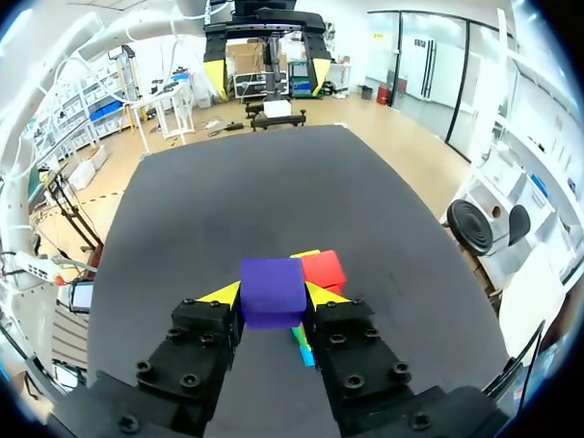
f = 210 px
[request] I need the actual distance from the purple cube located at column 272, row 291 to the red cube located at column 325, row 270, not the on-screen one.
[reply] Roughly 0.077 m.
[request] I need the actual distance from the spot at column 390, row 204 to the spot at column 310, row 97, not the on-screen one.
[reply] Roughly 3.846 m.
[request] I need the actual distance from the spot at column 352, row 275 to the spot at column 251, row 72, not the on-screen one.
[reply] Roughly 3.822 m.
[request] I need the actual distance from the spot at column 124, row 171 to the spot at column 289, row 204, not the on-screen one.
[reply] Roughly 2.503 m.
